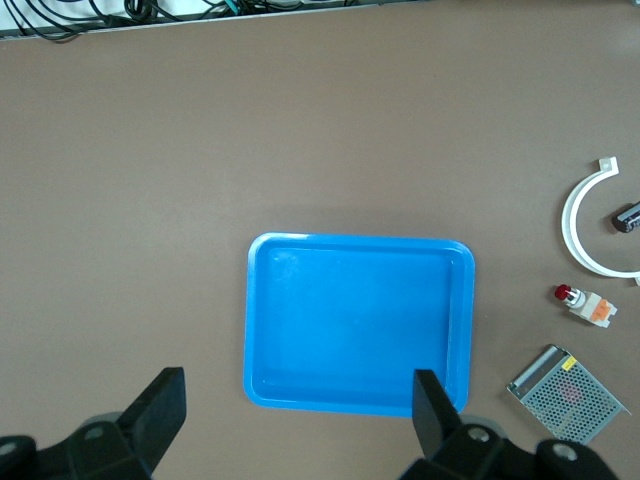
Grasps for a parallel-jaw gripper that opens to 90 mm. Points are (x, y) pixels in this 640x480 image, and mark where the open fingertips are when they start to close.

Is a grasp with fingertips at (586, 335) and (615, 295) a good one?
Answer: Yes

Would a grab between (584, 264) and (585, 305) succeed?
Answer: No

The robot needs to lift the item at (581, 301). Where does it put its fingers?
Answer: [[570, 320], [589, 286]]

